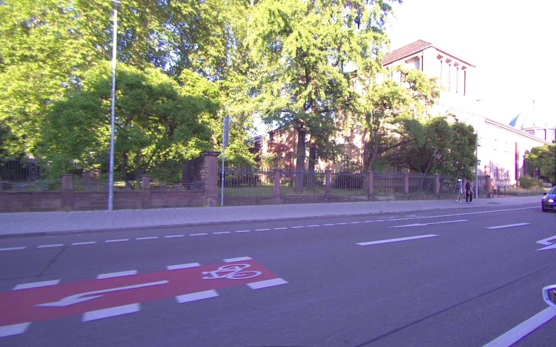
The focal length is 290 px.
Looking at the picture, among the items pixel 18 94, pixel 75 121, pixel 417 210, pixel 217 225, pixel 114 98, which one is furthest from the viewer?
pixel 18 94

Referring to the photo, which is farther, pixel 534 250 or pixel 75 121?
pixel 75 121

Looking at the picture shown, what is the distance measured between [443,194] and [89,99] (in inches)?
990

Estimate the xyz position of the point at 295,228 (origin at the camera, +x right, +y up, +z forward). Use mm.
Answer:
(503, -1632, 9211)

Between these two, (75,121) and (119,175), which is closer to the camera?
(75,121)

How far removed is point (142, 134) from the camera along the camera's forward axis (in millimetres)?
14187

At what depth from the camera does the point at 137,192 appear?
43.3 feet

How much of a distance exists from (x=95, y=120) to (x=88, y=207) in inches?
143

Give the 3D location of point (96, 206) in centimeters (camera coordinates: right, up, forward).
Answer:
(-805, -130, 1251)

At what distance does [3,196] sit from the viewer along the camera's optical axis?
11.1 meters

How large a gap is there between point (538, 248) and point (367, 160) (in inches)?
745

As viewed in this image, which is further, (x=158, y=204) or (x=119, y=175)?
(x=119, y=175)

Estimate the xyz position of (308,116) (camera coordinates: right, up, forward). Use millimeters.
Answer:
(1749, 3531, 17734)

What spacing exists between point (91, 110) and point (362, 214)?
12.9 m

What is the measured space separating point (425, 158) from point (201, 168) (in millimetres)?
20127

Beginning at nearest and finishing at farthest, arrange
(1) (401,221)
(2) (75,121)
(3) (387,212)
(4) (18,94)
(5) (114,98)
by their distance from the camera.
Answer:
(1) (401,221) → (2) (75,121) → (5) (114,98) → (3) (387,212) → (4) (18,94)

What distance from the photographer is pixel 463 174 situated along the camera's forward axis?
24989 mm

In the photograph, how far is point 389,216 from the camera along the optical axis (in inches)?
505

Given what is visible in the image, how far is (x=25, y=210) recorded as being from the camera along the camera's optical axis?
11.1 metres

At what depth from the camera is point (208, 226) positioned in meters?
9.53

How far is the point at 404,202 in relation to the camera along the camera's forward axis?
18.2m

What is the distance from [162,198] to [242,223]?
5.56m

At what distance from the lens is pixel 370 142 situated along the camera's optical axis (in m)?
25.6
